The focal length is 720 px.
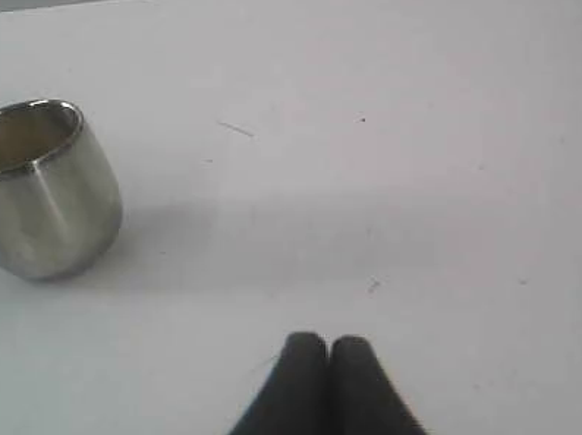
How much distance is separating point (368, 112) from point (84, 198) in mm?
203

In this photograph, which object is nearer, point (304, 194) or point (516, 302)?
point (516, 302)

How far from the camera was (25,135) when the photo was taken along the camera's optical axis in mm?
398

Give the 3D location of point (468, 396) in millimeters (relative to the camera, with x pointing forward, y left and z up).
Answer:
(294, -72, -73)

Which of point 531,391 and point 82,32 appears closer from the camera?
point 531,391

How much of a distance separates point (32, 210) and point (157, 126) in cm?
17.3

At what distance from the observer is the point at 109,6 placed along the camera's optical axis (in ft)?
2.333

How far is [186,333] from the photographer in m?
0.348

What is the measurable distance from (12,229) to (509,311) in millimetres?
237

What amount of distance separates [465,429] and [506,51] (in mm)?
325

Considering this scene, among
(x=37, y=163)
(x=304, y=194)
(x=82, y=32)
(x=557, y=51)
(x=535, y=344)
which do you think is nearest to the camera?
(x=535, y=344)

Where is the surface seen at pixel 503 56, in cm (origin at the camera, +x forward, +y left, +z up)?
(51.4, -15.4, 11.7)

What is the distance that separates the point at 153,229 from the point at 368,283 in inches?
5.31

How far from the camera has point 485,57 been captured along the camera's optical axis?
51.6 cm

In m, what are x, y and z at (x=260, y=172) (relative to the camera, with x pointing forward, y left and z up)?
(0.446, 0.019, 0.028)

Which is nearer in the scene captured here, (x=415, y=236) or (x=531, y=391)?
(x=531, y=391)

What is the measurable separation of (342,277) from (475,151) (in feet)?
0.421

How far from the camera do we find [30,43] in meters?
0.664

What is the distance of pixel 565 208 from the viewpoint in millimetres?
373

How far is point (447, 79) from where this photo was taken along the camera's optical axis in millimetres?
500

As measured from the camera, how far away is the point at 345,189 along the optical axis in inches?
16.44

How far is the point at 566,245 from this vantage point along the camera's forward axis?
0.351 m

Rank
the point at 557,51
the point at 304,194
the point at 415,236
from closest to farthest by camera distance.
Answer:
the point at 415,236 < the point at 304,194 < the point at 557,51
